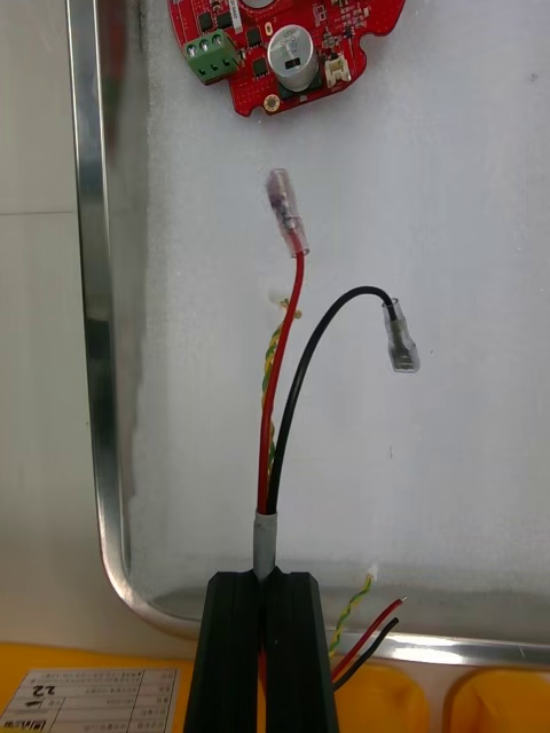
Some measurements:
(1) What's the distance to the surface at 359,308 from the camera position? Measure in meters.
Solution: 0.185 m
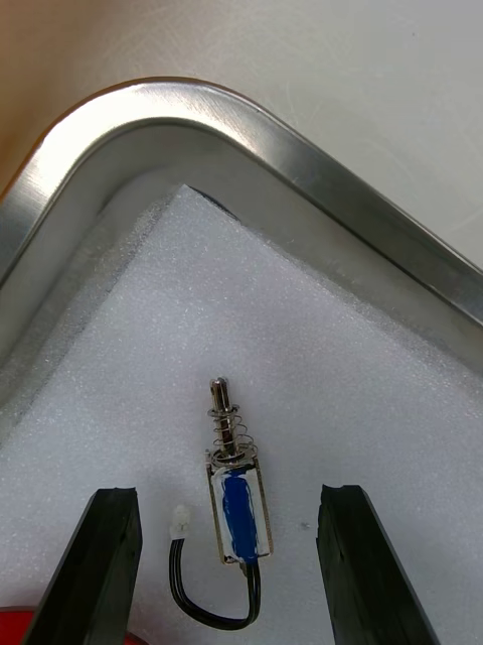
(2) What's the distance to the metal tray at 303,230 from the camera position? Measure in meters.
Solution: 0.111 m
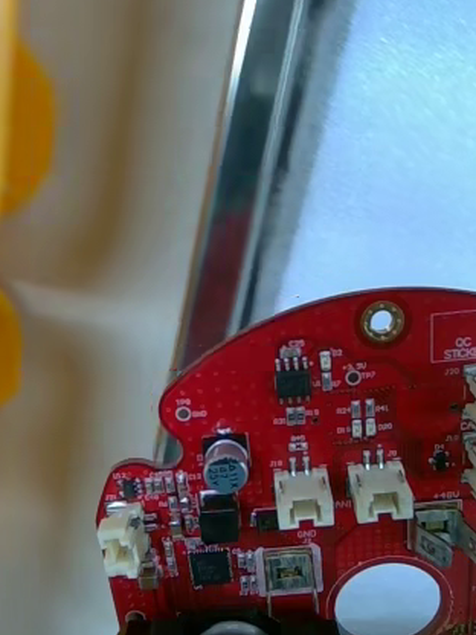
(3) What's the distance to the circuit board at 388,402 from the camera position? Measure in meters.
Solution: 0.090 m
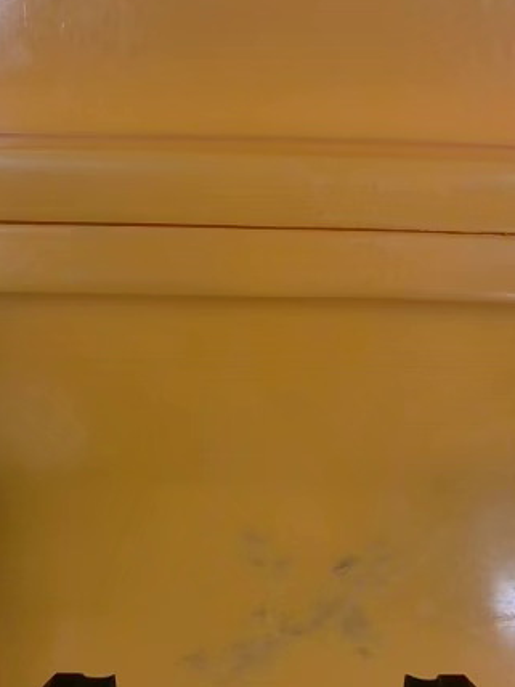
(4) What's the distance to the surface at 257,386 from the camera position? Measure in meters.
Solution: 0.216 m
